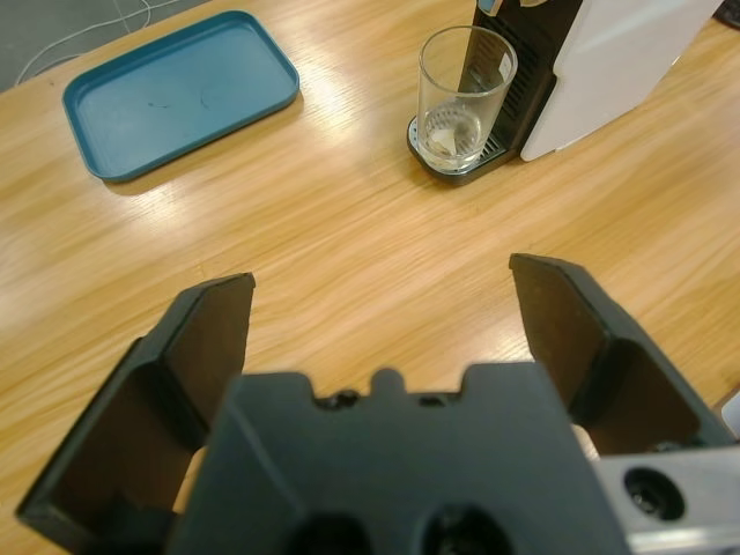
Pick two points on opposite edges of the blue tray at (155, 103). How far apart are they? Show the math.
True size ~ 24.2 cm
Edges: (76, 140), (277, 46)
Apparent size = sqrt((277 - 76)**2 + (140 - 46)**2) = 222 px
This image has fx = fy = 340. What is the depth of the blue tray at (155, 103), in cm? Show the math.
Depth = focal length * true size / apparent size = 340 * 24.2 / 222 = 37.1 cm
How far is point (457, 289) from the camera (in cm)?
31.3
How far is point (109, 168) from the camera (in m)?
0.35
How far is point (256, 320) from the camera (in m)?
0.30
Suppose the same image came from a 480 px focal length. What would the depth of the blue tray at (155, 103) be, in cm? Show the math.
Depth = focal length * true size / apparent size = 480 * 24.2 / 222 = 52.3 cm
